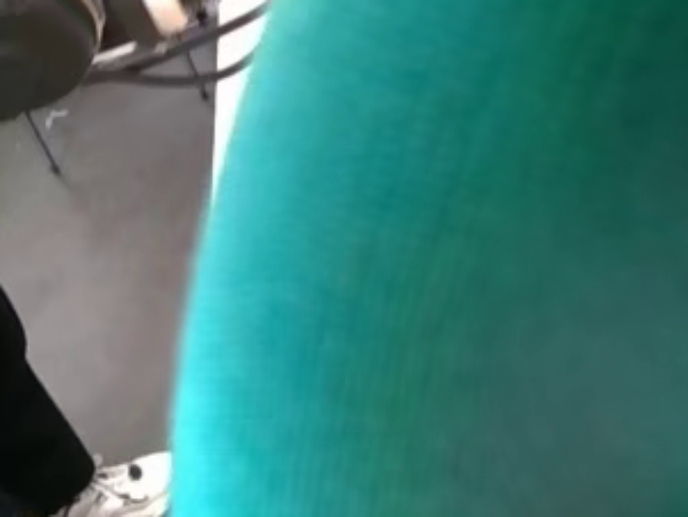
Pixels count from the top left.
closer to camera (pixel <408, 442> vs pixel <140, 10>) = pixel <408, 442>
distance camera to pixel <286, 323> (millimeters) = 49
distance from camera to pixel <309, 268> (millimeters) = 48
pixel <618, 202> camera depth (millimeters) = 50
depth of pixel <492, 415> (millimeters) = 54
